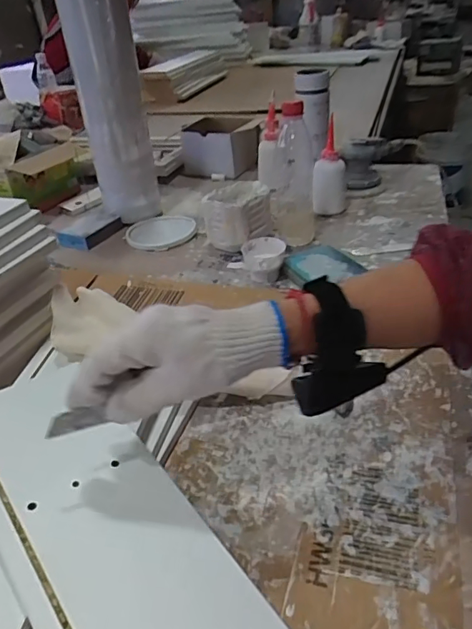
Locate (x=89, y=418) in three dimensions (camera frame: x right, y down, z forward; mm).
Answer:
(-102, 72, 349)

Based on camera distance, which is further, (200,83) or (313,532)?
(200,83)

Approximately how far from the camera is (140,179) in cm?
94.1

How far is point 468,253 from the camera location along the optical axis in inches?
13.26

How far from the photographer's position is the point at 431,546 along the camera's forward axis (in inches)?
15.11

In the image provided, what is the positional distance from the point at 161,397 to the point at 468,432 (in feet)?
1.04

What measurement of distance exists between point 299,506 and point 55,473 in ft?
0.65

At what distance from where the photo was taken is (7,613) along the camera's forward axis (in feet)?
1.00

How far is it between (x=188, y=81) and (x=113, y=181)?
1293 millimetres

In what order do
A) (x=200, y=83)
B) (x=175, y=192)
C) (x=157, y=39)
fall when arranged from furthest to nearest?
(x=157, y=39)
(x=200, y=83)
(x=175, y=192)

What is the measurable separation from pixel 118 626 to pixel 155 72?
75.31 inches

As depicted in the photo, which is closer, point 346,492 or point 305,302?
point 305,302

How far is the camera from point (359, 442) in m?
0.47

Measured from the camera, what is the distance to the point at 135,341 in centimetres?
32.7

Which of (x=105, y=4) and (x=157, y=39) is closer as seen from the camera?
(x=105, y=4)

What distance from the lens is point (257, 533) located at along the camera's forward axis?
1.332 ft

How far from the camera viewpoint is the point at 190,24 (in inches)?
99.31

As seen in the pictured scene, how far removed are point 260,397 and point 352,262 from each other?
1.057 feet

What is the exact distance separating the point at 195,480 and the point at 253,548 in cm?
8.3

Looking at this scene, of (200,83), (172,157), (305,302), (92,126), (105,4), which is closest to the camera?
(305,302)

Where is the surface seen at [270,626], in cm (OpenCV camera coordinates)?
(2.1, 18.9, 30.4)

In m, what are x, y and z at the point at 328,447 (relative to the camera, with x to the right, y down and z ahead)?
(0.087, 0.126, 0.473)

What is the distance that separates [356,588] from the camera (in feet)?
1.19
